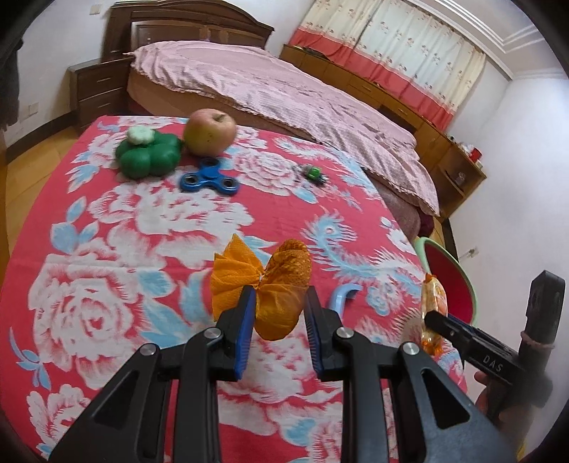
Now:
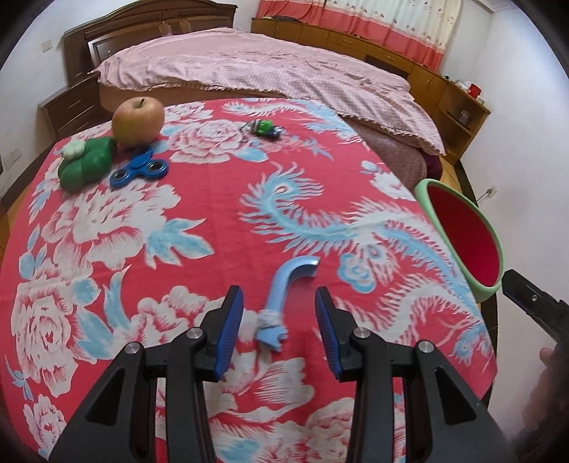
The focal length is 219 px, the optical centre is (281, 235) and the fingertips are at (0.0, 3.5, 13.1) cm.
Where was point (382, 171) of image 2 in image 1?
[394, 228]
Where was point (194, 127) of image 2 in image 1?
[253, 154]
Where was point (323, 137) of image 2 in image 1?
[354, 191]
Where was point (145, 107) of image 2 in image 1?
[225, 123]
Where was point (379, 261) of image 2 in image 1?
[391, 295]
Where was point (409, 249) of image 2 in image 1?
[410, 289]
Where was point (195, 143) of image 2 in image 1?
[257, 170]
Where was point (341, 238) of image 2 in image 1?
[369, 275]
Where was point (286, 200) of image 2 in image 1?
[333, 240]
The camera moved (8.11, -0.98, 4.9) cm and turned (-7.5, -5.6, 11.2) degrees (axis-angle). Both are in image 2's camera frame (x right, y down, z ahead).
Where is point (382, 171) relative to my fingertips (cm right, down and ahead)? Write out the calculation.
Same point in image 1: (394, 228)
Lens distortion: too large to triangulate
Estimated depth ≈ 27.1 cm
Right of the camera ≈ 13.9 cm
Down from the camera ≈ -8.9 cm
From the fingertips = (right, down, depth) - fingertips = (13.9, -8.9, 27.1) - (0.0, 3.5, 13.1) = (13.9, -12.4, 14.0) cm
Between the fingers? no
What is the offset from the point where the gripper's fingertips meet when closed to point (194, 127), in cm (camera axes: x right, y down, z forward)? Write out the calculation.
Same point in image 1: (253, 154)
Lens distortion: too large to triangulate
Estimated depth ≈ 26.3 cm
Right of the camera ≈ -12.2 cm
Down from the camera ≈ -15.1 cm
From the fingertips = (right, down, depth) - fingertips = (-12.2, -15.1, 26.3) - (0.0, 3.5, 13.1) = (-12.2, -18.6, 13.2) cm
Between the fingers? no
